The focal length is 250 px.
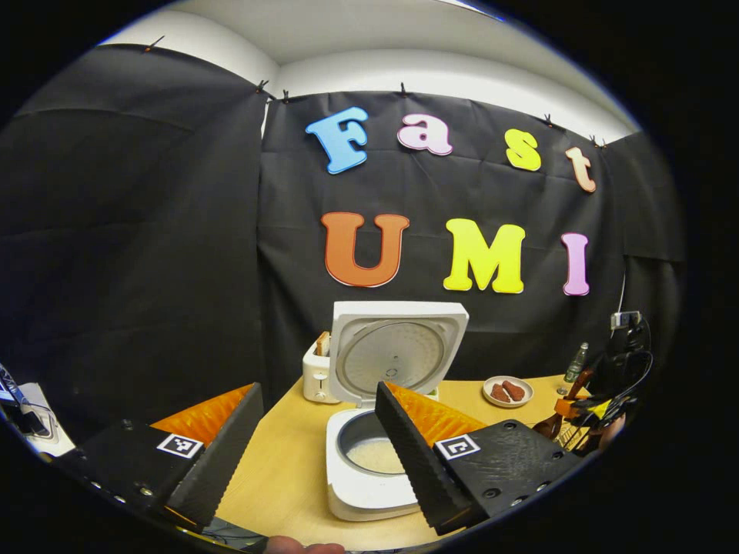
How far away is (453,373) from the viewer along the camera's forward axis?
865mm

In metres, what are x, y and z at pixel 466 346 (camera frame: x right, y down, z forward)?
(0.376, 0.293, 0.854)

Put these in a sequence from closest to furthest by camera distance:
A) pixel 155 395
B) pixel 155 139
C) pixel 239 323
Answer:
pixel 155 139, pixel 155 395, pixel 239 323

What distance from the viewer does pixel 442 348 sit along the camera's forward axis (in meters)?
0.40

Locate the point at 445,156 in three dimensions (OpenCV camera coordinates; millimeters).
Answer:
(313, -524, 821)

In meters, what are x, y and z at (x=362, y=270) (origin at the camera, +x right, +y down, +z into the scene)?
(-0.023, -0.027, 0.885)

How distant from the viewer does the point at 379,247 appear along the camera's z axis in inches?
34.51

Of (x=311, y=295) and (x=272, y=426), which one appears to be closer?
(x=272, y=426)

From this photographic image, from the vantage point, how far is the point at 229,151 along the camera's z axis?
0.67 m

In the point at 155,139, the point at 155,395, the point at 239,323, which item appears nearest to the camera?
the point at 155,139

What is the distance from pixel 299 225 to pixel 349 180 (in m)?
0.27

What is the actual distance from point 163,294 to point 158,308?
50 mm

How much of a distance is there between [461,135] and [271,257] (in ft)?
3.14

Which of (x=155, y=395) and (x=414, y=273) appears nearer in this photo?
(x=155, y=395)

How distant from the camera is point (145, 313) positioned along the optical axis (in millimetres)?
463

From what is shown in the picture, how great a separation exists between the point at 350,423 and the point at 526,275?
854 mm

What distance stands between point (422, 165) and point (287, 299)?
0.78 metres

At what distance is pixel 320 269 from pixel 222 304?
0.38m

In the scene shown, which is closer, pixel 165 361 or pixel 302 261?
pixel 165 361

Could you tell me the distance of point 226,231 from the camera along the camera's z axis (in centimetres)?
71.4

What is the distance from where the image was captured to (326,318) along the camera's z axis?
90.0 cm

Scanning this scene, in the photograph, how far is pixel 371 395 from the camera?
423 mm

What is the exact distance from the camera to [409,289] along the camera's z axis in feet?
2.90
